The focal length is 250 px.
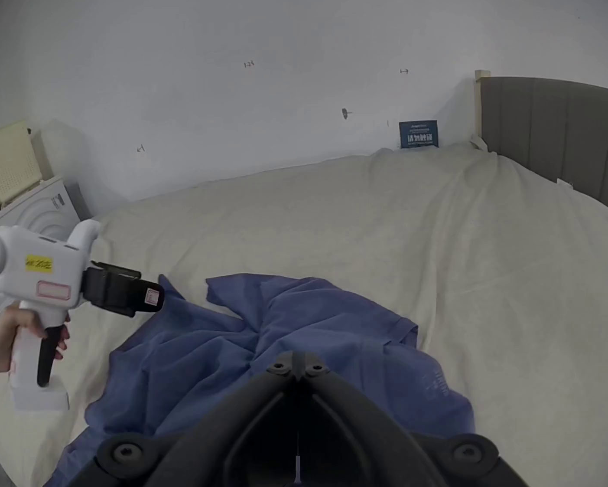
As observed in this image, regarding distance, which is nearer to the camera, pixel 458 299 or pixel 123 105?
pixel 458 299

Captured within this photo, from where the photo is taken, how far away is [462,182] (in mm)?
501

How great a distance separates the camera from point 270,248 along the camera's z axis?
1.431 ft

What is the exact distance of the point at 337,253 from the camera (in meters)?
0.389

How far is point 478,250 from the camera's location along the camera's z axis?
1.025ft

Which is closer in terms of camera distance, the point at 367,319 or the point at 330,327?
the point at 330,327

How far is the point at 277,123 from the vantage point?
0.933 m

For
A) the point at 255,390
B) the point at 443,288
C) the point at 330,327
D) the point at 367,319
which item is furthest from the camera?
the point at 443,288

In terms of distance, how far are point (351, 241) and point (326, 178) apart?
0.359 metres

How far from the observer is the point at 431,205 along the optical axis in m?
0.451

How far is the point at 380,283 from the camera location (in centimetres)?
31.3

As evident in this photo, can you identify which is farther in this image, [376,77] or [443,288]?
[376,77]

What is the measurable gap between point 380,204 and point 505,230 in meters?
0.255

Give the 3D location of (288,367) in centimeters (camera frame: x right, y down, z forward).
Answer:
(-0.6, 5.0, 9.2)

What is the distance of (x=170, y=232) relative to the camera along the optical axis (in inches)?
23.40

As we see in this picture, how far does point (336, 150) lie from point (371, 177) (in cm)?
38.5

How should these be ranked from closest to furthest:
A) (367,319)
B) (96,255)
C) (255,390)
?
(255,390) → (367,319) → (96,255)

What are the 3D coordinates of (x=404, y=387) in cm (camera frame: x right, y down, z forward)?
(7.3, 10.3, 14.8)

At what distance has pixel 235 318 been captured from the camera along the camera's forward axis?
298 millimetres

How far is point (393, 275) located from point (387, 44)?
94.5cm

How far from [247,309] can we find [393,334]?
17.4cm

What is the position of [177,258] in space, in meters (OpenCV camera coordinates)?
(-0.264, 0.030, 0.467)

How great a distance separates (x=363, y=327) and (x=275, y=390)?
177mm
